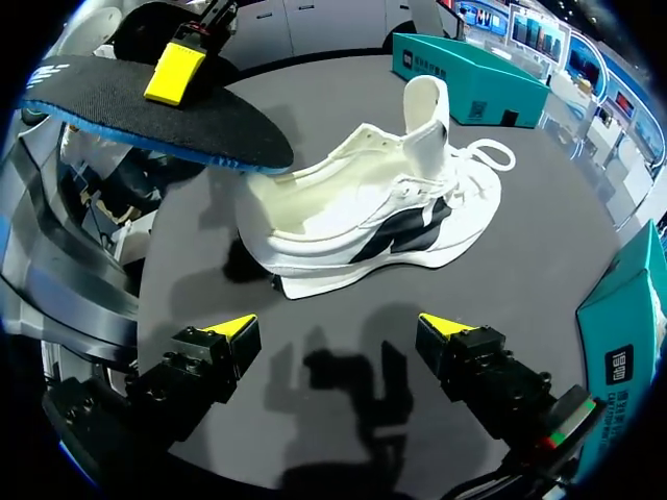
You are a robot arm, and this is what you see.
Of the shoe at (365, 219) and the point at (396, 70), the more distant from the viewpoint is the point at (396, 70).
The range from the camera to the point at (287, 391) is 17 cm.
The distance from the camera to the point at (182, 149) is 6 cm.
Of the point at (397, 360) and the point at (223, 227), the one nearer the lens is the point at (397, 360).
